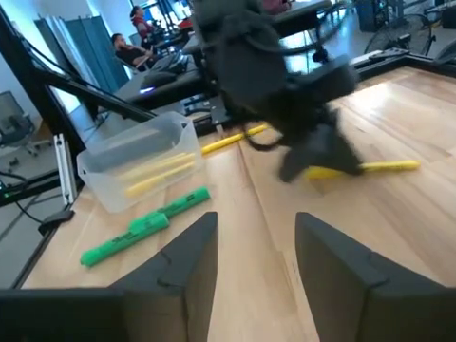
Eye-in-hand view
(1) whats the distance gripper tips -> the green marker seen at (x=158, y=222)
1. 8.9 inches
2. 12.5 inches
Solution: 2
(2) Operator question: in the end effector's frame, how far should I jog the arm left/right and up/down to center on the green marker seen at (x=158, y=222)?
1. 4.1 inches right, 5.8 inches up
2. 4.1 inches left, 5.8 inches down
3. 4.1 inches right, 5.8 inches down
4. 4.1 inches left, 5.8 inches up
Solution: 2
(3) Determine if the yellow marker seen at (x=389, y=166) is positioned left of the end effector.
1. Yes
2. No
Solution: 2
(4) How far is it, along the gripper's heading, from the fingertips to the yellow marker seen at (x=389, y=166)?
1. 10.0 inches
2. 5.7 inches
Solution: 1
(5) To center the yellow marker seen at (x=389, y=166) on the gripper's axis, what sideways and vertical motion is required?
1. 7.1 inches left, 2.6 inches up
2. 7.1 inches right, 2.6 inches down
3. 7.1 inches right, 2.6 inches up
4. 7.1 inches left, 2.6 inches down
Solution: 2
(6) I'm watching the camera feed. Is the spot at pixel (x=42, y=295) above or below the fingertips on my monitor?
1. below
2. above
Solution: 1
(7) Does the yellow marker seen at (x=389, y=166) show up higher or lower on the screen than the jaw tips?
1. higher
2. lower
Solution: 1
